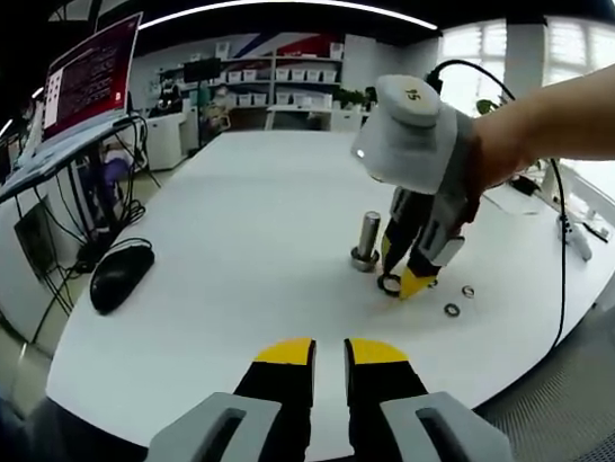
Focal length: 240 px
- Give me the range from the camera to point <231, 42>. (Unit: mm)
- 3974 millimeters
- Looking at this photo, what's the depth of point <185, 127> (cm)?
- 327.3 centimeters
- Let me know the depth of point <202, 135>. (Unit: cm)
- 357.7 centimeters
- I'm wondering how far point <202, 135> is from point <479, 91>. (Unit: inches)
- 172.7 inches
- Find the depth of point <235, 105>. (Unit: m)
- 4.520 meters
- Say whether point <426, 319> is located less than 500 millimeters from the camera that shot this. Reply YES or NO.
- YES
